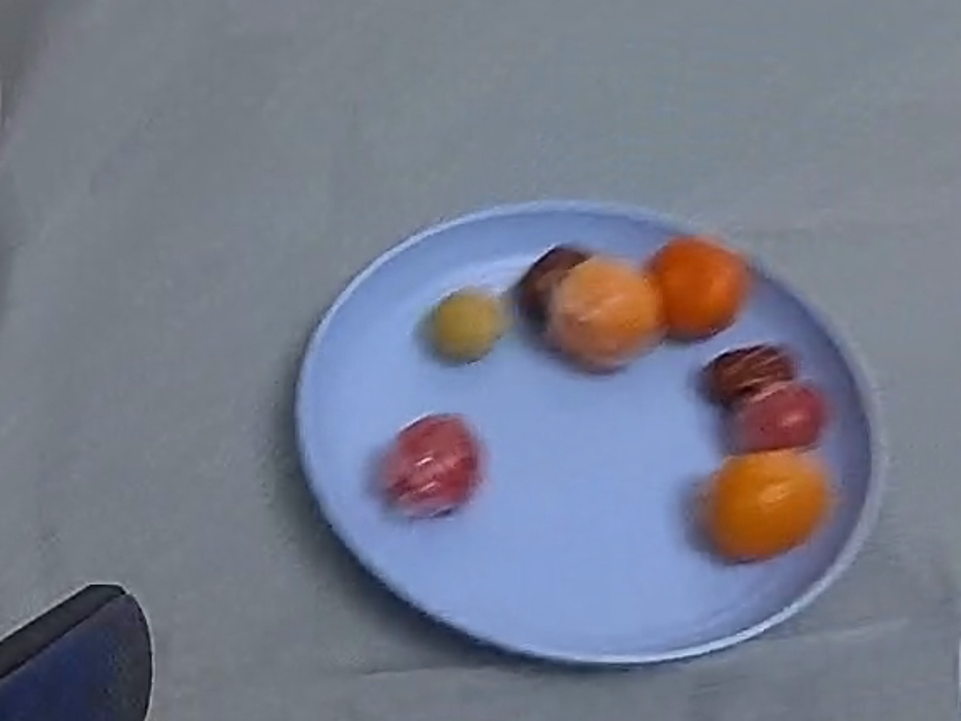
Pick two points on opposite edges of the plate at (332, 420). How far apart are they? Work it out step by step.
True span ~ 19.8 cm
Opposite edges: (295, 433), (874, 433)
Span in the image = 874 - 295 = 579 px
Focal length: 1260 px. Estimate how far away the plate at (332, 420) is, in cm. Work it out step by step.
Depth = focal length * true span / span in the image = 1260 * 19.8 / 579 = 43.1 cm
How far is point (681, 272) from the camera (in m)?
0.465
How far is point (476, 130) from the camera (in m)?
0.555
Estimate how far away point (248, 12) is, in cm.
60.7
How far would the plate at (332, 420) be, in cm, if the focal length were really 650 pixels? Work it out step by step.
Depth = focal length * true span / span in the image = 650 * 19.8 / 579 = 22.2 cm
